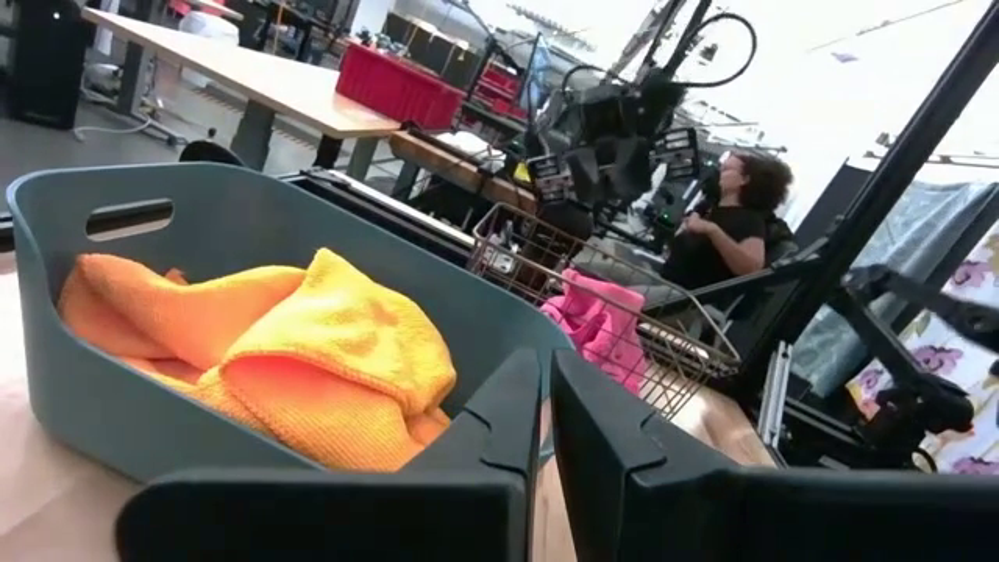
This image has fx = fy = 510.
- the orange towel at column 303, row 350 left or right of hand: Left.
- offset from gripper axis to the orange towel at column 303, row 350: Left by 103 millimeters, then down by 53 millimeters.
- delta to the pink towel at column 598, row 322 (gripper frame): Right by 90 millimeters, then down by 165 millimeters, then forward by 397 millimeters.
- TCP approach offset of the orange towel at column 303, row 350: 114 millimeters.
